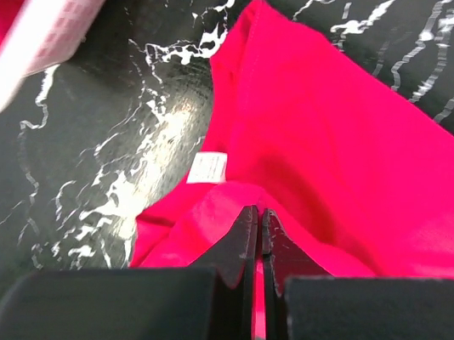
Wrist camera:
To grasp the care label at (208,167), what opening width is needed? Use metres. 0.027 m.
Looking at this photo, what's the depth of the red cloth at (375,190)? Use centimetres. 26.9 cm.
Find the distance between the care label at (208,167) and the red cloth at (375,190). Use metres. 0.135 m.
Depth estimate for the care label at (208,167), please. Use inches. 10.1 in.
